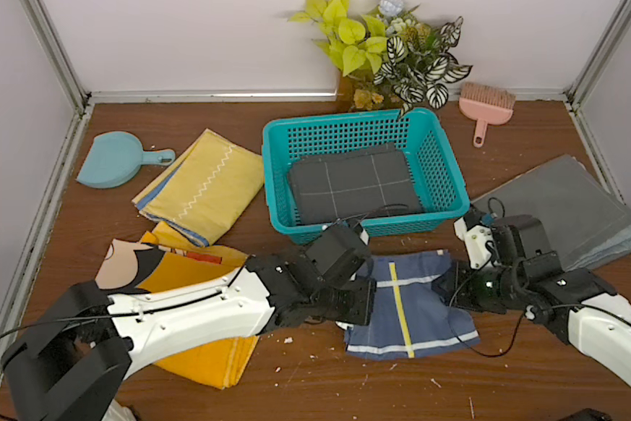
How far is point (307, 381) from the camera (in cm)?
83.4
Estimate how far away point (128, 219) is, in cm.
103.7
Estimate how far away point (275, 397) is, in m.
0.82
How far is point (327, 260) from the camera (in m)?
0.64
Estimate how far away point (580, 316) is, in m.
0.56
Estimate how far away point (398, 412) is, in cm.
80.7
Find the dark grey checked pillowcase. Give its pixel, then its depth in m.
(373, 181), 1.062 m
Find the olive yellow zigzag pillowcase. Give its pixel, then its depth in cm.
(199, 194), 105.1 cm
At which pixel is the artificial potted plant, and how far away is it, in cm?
(375, 74), 92.6 cm
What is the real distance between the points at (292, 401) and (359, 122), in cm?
52.6
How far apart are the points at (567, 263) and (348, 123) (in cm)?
47.5
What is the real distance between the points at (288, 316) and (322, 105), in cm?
68.4
